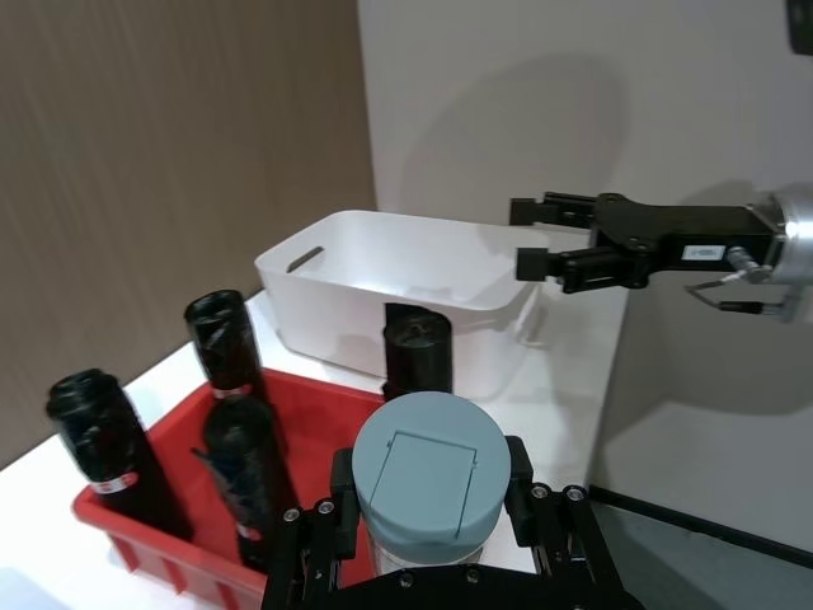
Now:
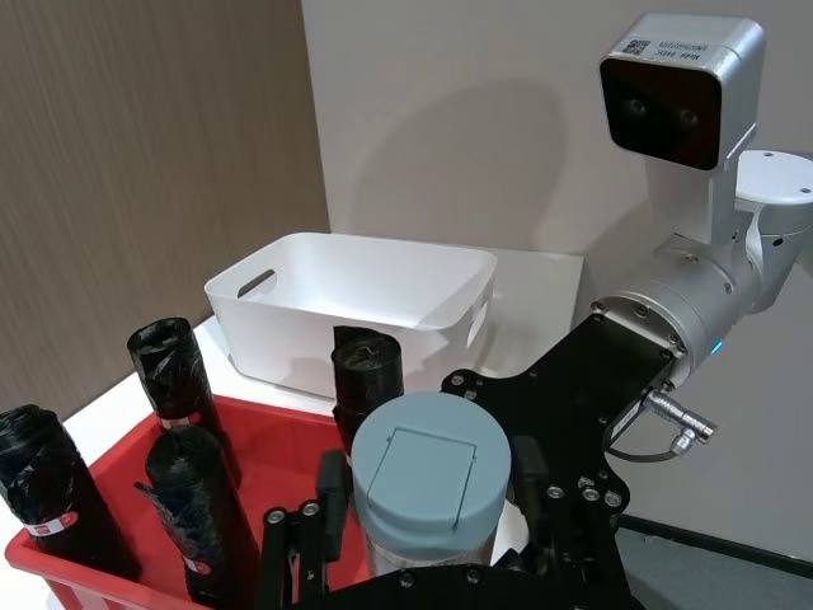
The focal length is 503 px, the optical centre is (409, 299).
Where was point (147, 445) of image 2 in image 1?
[202, 413]
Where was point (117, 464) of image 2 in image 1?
[173, 429]
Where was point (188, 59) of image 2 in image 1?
[243, 33]
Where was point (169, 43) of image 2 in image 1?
[225, 18]
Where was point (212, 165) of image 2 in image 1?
[265, 141]
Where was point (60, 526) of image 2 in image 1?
[121, 485]
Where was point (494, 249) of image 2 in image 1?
[547, 230]
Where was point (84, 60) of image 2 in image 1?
[145, 35]
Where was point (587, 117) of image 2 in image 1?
[651, 92]
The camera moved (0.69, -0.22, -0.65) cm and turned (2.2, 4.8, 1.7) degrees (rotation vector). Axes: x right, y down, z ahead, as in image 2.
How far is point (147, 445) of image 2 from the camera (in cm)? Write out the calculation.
Match in image 1: (202, 413)
Lens distortion: small
Without the rotation = (202, 413) rotated by (-2.2, -4.8, -1.7) degrees = (152, 446)
Parallax in x = 152 - 147 = 5 px, too small to triangulate
Depth by eye: about 41.4 cm
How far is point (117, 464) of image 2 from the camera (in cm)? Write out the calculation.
Match in image 1: (173, 429)
Lens distortion: small
Without the rotation = (173, 429) rotated by (-2.2, -4.8, -1.7) degrees = (121, 464)
Parallax in x = 121 - 117 = 4 px, too small to triangulate
Depth by eye: about 38.8 cm
